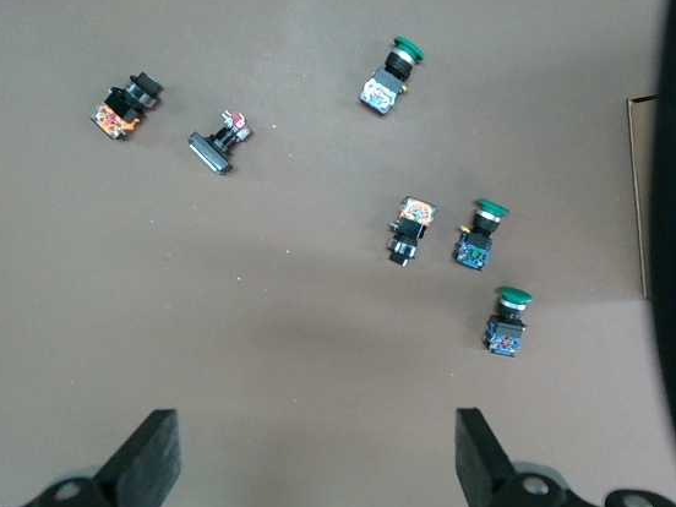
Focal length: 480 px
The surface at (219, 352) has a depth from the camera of 58.7 cm.
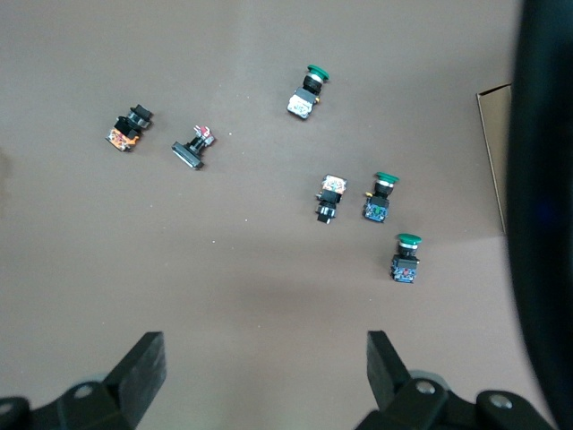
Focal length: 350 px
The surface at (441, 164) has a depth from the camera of 57.6 cm.
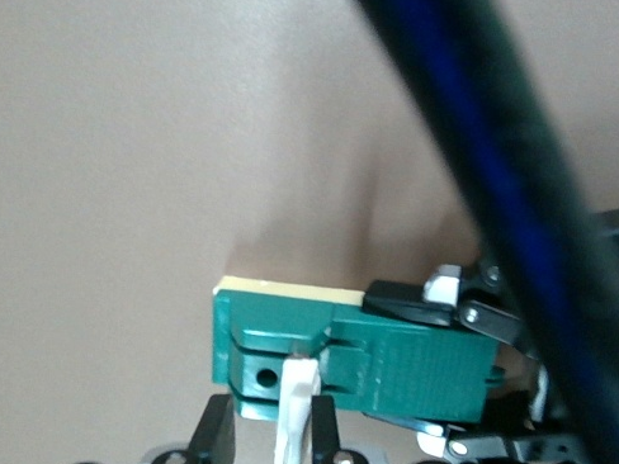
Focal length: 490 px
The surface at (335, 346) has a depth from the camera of 19.4 cm.
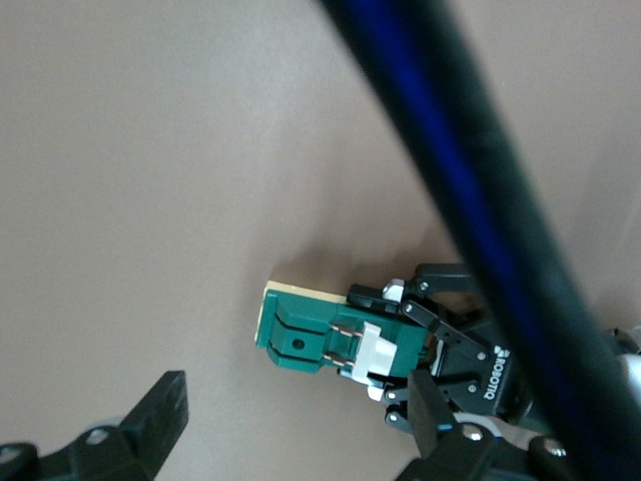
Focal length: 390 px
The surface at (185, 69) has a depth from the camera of 25.4 cm.
